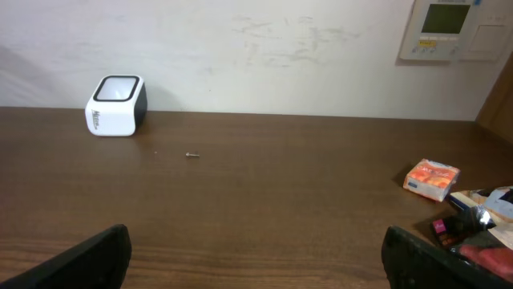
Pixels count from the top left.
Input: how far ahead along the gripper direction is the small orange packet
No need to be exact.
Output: 247 mm.
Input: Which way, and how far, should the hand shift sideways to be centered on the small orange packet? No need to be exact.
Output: 252 mm to the right.
